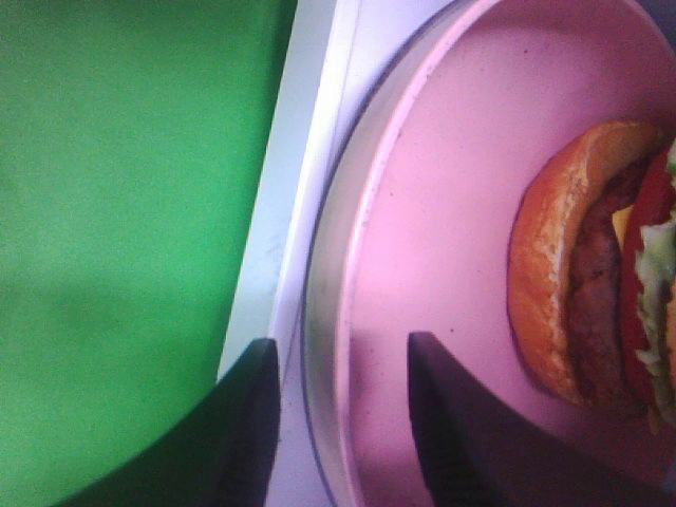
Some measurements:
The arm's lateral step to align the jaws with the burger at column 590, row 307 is 3.5 inches to the right.
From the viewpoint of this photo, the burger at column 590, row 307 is 7.3 inches away.
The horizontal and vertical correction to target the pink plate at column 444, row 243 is 1.5 inches to the right and 0.1 inches up.
